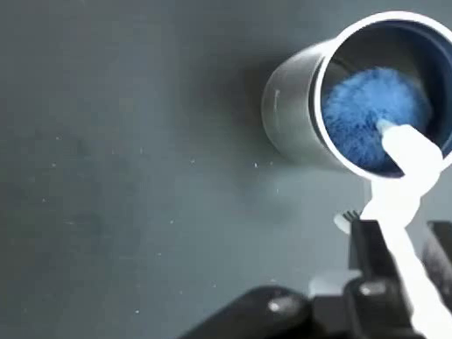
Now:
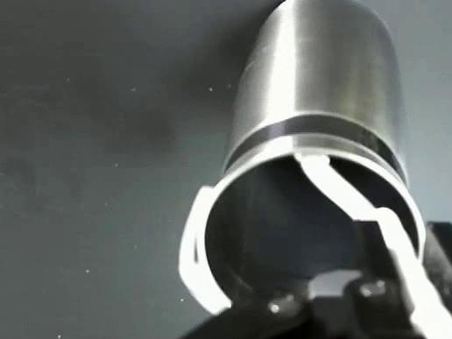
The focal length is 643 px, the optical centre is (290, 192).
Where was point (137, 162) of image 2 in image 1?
[190, 221]
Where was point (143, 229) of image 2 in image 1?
[188, 279]
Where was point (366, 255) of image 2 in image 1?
on the gripper
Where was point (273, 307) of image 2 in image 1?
on the gripper
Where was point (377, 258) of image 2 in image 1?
on the gripper
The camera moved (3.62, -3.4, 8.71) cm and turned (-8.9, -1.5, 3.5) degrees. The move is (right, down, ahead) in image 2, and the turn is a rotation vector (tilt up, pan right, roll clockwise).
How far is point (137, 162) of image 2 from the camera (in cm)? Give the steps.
Match in image 1: (190, 221)
Lens distortion: small
Corrected for the turn = (190, 221) rotated by (8.9, 1.5, -3.5) degrees = (206, 127)
Disparity in x = 206 - 137 = 69 px
Pixels from centre = 206 - 290 = -84 px
Depth = (focal length * move right - pixels from centre * move ahead) / disparity = (643 * 3.62 - (-84) * 8.71) / 69 = (2327.66 - (-731.64)) / 69 = 3059.3 / 69 = 44.3 cm
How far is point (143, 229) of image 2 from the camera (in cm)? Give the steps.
Match in image 1: (188, 279)
Lens distortion: small
Corrected for the turn = (188, 279) rotated by (8.9, 1.5, -3.5) degrees = (208, 184)
Disparity in x = 208 - 143 = 65 px
Pixels from centre = 208 - 290 = -82 px
Depth = (focal length * move right - pixels from centre * move ahead) / disparity = (643 * 3.62 - (-82) * 8.71) / 65 = (2327.66 - (-714.22)) / 65 = 3041.88 / 65 = 46.8 cm
